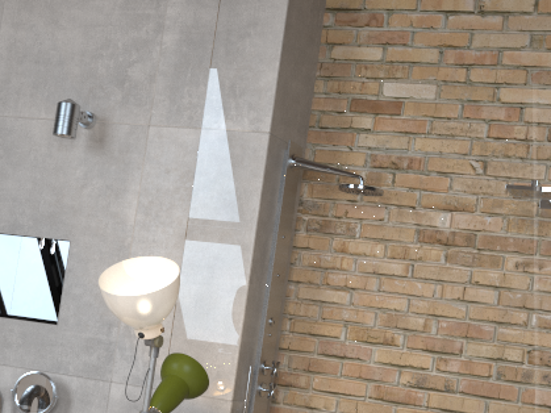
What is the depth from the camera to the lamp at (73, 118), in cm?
512.8
